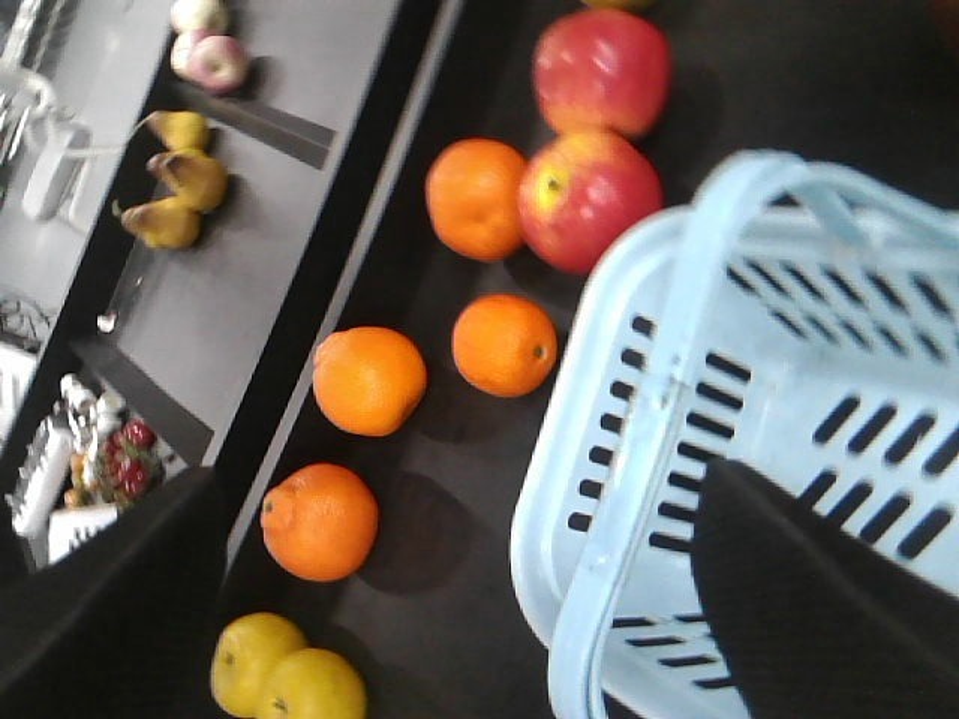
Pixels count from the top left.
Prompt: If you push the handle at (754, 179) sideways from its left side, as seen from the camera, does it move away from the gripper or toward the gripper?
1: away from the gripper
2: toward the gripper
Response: 1

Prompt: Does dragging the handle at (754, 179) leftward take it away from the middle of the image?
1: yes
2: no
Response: 2

